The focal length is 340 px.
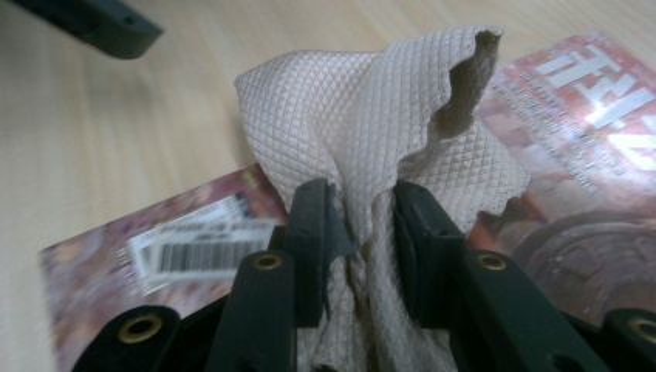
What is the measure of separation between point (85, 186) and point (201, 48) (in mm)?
80

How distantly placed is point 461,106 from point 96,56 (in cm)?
15.9

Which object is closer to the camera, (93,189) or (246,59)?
(93,189)

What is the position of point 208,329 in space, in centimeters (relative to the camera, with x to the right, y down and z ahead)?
(-2.3, 2.7, 6.3)

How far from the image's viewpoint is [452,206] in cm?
9.6

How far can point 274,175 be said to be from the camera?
3.85 inches

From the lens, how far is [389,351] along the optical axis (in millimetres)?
75

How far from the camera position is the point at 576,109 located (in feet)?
0.484

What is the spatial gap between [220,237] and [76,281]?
44mm

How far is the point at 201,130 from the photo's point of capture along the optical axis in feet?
0.452

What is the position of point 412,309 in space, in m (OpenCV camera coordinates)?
(0.019, 0.027, 0.075)

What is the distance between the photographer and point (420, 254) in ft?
0.236

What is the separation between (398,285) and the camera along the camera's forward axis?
0.260 ft

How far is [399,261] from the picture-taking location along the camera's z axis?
0.267ft

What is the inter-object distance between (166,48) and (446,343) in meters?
0.166

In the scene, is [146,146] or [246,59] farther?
[246,59]

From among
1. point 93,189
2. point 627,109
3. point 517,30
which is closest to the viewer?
point 93,189
